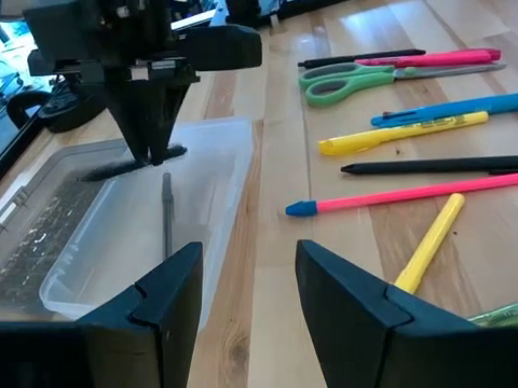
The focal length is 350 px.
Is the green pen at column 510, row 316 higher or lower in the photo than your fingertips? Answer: The green pen at column 510, row 316 is lower in the photo.
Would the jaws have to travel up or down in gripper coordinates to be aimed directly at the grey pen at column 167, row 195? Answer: In gripper coordinates, pointing straight at the grey pen at column 167, row 195 requires the gripper to move down.
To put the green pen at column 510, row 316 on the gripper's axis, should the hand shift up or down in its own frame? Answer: For pointing at the green pen at column 510, row 316, the required vertical shift in the end effector's frame is down.
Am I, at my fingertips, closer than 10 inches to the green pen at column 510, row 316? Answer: Yes
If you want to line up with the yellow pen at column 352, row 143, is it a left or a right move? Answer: Relative to the gripper, the yellow pen at column 352, row 143 is on the right.
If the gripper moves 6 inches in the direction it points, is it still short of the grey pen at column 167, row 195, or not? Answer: Yes
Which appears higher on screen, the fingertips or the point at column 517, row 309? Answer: The fingertips are higher in the photo.
